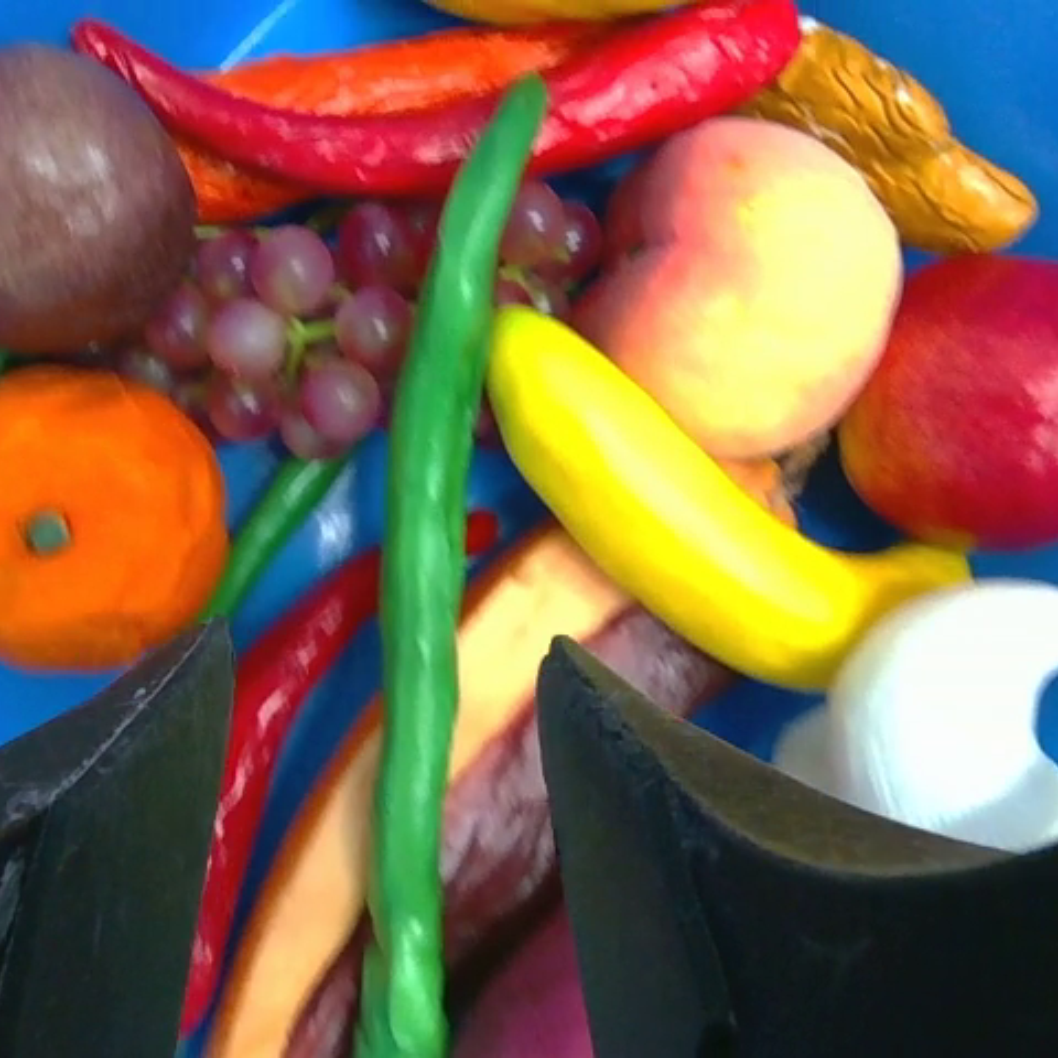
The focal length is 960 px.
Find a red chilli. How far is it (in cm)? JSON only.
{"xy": [679, 67], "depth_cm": 20.6}
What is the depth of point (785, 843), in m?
0.071
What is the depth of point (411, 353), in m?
0.203
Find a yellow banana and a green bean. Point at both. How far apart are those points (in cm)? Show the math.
Yellow banana: at (770, 596), depth ~ 21.5 cm
Green bean: at (446, 364), depth ~ 20.1 cm
Difference in the image plane ~ 8.9 cm
Depth difference = 21.5 - 20.1 = 1.4 cm
Distance = sqrt(difference in the image plane**2 + depth difference**2) = sqrt(8.9**2 + 1.4**2) = 9.0 cm
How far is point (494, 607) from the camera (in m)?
0.236
